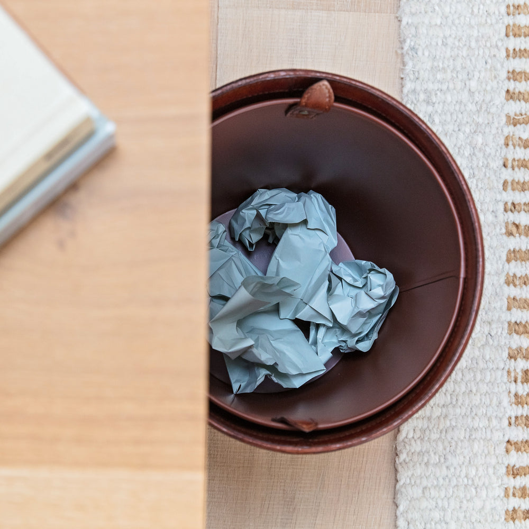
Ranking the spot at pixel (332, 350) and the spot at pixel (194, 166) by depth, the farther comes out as the spot at pixel (332, 350).
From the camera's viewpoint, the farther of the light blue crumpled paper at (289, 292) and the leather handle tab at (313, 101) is the light blue crumpled paper.
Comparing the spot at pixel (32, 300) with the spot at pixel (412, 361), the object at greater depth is the spot at pixel (412, 361).
